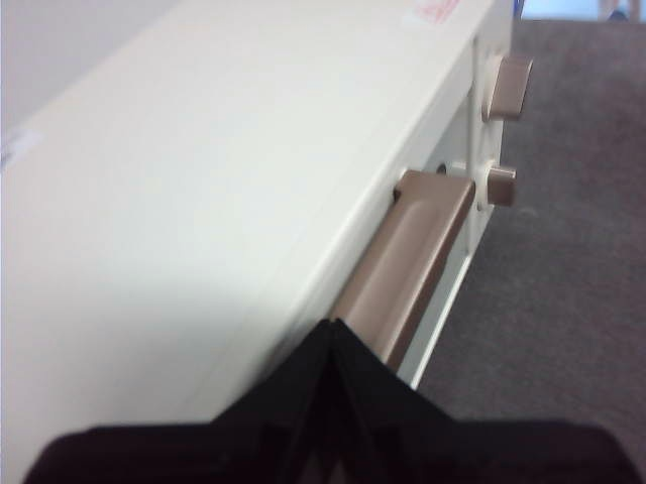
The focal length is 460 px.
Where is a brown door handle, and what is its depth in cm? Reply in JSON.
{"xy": [385, 297], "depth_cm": 14.7}
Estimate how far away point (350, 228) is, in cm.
15.2
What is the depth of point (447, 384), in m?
0.318
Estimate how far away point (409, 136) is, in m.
0.177
